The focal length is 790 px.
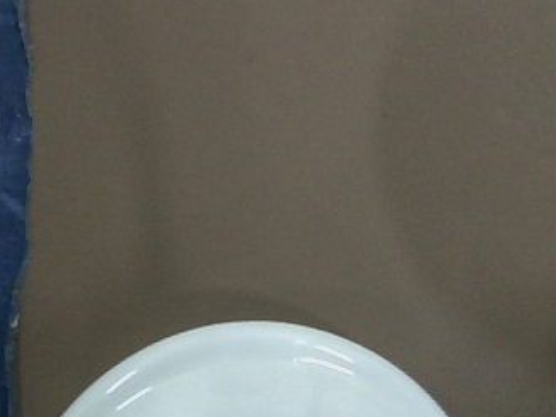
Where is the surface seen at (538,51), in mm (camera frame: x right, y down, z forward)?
(64, -39, 198)

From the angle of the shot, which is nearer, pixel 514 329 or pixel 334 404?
pixel 334 404

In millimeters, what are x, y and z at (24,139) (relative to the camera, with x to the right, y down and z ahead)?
(-60, -16, 181)

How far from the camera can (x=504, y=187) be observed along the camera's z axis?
196mm

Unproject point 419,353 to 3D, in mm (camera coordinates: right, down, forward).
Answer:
(33, 34, 192)

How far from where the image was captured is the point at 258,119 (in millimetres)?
189

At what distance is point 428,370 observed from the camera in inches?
7.56

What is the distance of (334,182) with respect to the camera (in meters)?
0.190

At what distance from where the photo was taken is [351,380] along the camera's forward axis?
0.172 m

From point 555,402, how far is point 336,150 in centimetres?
8.0

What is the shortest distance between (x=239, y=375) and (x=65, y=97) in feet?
0.249

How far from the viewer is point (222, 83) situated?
18.8 centimetres

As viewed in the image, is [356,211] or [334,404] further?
[356,211]

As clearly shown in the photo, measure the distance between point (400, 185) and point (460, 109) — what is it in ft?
0.078

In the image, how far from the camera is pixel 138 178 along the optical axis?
0.184 metres

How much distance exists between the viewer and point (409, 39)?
7.63 inches

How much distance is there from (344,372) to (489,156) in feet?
0.212

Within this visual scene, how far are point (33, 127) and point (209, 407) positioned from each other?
0.249 feet

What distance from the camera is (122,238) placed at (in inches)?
7.22

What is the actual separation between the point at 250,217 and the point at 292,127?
0.024m
